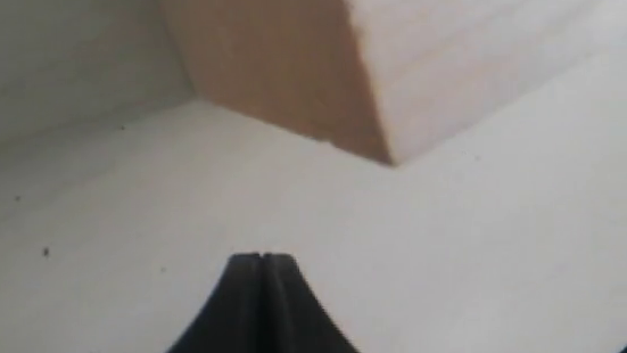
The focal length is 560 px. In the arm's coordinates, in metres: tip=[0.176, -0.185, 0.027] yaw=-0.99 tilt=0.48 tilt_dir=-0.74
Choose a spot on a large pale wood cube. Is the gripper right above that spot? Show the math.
Large pale wood cube: at (365, 24)
Where the gripper would land: (203, 233)
Gap right in the picture ≈ -0.010 m (measured in the arm's xy plane; from this camera angle, the point appears right of the landing spot)
Gap up in the picture ≈ 0.058 m
Picture right, in the arm's axes = (cos(yaw), sin(yaw)) = (cos(-0.99), sin(-0.99)) = (0.549, -0.836)
Picture up, in the arm's axes = (-sin(yaw), cos(yaw)) = (0.836, 0.549)
Move = gap right × picture right + gap up × picture up = -0.010 × (0.549, -0.836) + 0.058 × (0.836, 0.549) = (0.043, 0.040) m
Target = tip + move = (0.176, -0.185) + (0.043, 0.040) = (0.219, -0.145) m
Distance to move = √(0.043² + 0.040²) = 0.059 m
Lined up (within 0.02 m)? 0.059 ≥ 0.02, so no
